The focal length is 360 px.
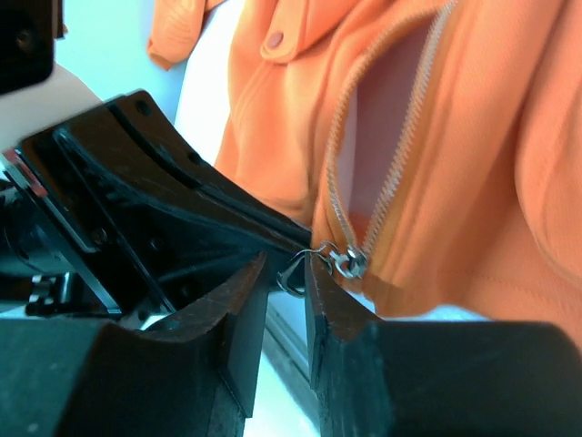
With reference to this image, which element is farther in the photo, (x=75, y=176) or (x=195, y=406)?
(x=75, y=176)

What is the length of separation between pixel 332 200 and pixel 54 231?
0.371 feet

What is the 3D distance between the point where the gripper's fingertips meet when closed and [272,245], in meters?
0.009

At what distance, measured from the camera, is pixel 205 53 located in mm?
505

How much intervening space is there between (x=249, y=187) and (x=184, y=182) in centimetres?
10.9

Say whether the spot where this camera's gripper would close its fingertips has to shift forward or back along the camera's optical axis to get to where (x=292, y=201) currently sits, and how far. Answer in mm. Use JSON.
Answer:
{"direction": "forward", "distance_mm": 85}

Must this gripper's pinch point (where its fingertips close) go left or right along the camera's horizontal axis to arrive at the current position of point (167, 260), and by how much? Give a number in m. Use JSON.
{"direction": "left", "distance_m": 0.053}

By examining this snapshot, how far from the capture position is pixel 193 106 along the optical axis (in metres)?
0.53

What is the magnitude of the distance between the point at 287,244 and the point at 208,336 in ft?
0.28

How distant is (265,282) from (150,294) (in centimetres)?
5.8

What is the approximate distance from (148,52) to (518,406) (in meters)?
0.67

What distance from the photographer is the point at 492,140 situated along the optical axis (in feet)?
0.41

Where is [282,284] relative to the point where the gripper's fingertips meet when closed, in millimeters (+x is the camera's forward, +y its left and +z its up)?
(10, 2, -11)

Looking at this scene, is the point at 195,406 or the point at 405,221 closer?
the point at 195,406

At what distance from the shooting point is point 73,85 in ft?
0.52

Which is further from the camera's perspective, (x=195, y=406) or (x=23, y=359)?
(x=195, y=406)

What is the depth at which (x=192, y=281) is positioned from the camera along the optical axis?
16.4cm

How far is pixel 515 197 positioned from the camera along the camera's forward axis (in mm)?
143

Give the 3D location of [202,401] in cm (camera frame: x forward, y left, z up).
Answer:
(7.5, 2.1, -3.9)

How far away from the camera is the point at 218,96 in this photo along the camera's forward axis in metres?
0.45

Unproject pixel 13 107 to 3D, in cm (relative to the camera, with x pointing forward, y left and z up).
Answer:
(14.1, 11.5, 4.3)

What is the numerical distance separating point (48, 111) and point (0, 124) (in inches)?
0.69

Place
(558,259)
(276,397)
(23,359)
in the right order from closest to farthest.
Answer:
(23,359) → (558,259) → (276,397)

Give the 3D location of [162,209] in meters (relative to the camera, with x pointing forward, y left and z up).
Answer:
(0.144, 0.055, 0.002)

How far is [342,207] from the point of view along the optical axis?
0.14 meters

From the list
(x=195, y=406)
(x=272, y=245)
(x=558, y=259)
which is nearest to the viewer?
(x=195, y=406)

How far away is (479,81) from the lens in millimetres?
121
